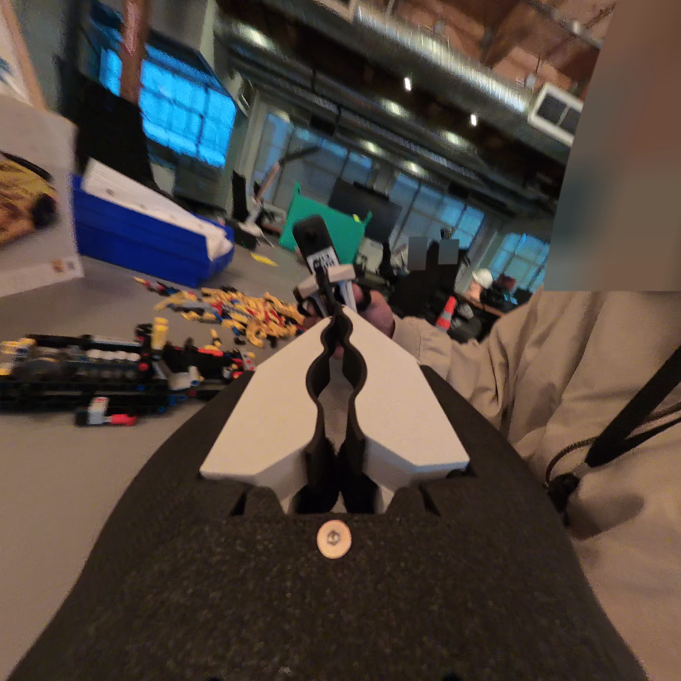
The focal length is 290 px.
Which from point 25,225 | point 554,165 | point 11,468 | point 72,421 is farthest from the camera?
point 554,165

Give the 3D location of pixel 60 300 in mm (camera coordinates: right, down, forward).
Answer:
(-331, -47, 339)

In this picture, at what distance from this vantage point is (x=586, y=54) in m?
2.936

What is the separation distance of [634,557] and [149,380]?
0.380 m

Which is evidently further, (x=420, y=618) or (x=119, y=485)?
(x=119, y=485)

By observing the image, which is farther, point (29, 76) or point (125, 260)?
point (125, 260)

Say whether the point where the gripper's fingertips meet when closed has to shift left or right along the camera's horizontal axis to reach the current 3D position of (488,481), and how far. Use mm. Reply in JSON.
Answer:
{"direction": "right", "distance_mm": 32}

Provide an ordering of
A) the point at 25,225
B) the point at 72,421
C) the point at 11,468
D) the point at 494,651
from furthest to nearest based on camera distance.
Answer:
1. the point at 25,225
2. the point at 72,421
3. the point at 11,468
4. the point at 494,651

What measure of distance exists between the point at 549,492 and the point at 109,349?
0.406 m

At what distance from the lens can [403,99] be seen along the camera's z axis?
167.33 inches

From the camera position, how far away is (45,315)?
30.5 cm

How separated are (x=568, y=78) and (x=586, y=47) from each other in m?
0.476

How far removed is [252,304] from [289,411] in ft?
1.384

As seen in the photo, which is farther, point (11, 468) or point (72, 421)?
point (72, 421)

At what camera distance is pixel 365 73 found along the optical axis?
409.5 cm

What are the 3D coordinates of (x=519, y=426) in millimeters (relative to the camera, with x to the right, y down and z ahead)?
(246, 119, 394)

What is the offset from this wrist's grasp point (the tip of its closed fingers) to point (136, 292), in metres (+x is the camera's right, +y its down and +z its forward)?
(-0.305, -0.057, 0.275)

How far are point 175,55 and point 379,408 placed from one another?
21.545 ft

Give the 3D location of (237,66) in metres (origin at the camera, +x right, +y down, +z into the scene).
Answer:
(-1.728, -4.618, 4.809)

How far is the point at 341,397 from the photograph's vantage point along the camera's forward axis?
373 mm

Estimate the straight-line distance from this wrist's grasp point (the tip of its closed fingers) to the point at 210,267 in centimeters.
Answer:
45.2

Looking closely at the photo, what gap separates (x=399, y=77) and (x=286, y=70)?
1741 mm

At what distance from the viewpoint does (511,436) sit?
0.403 m

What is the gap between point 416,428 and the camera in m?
0.075

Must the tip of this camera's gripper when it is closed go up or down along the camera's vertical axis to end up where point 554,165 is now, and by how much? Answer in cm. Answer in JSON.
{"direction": "up", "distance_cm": 259.4}

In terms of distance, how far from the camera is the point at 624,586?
0.641ft

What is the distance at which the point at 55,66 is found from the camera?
11.676 ft
